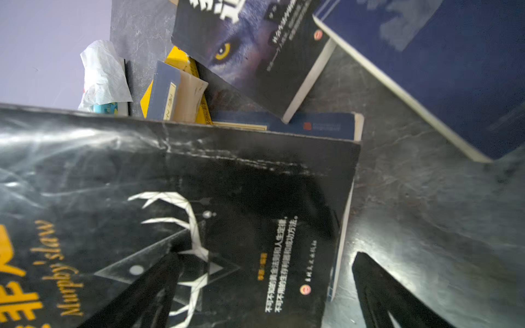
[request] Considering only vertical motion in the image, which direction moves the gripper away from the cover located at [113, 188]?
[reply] down
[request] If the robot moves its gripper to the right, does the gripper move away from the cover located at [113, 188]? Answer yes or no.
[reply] Yes.
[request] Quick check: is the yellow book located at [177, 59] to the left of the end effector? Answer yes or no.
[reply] Yes.
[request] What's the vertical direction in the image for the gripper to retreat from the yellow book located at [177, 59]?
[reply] down
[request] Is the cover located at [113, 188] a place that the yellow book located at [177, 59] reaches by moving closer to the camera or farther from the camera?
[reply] closer
